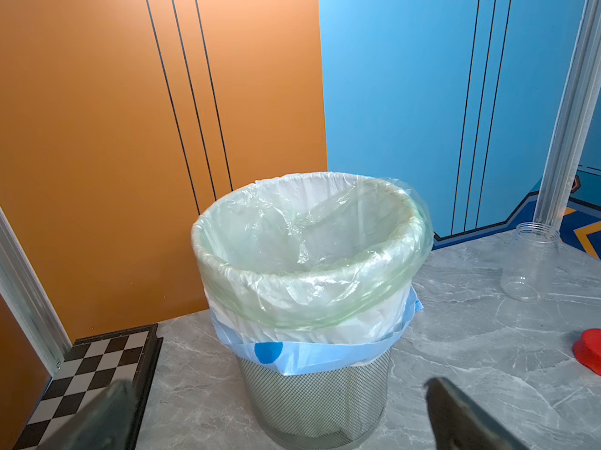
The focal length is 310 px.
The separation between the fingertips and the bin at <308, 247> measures 40.4 cm.
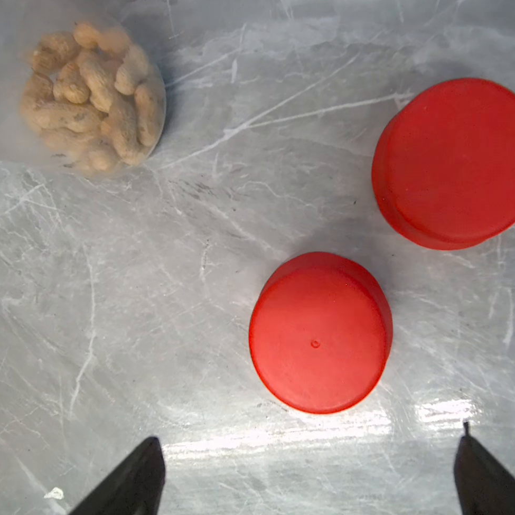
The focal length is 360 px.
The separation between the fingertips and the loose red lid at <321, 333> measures 7.0 cm.
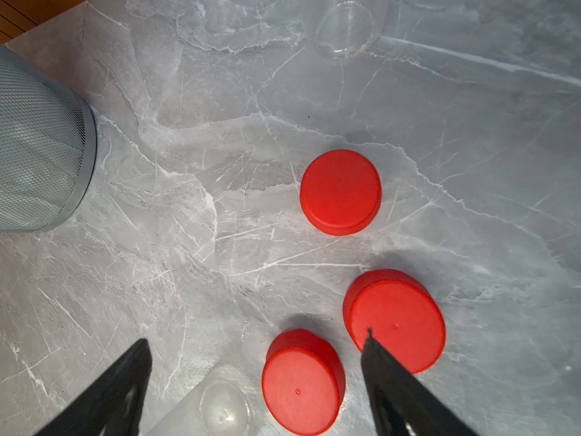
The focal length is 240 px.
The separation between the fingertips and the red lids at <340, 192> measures 14.8 cm.
